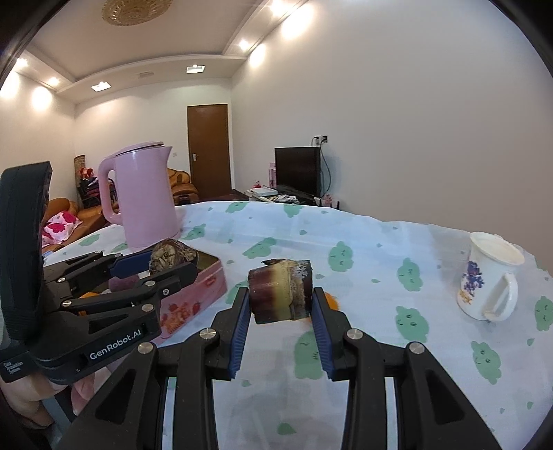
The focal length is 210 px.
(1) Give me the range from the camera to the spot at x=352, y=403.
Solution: 4.6 centimeters
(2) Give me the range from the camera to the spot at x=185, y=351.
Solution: 6.4 centimeters
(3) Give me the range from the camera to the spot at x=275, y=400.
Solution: 13.7 centimeters
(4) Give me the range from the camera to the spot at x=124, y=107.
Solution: 279.2 centimeters
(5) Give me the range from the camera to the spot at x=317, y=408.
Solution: 12.9 centimeters
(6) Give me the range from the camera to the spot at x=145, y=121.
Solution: 314.1 centimeters
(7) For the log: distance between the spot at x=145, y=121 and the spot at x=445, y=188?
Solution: 472.1 centimeters
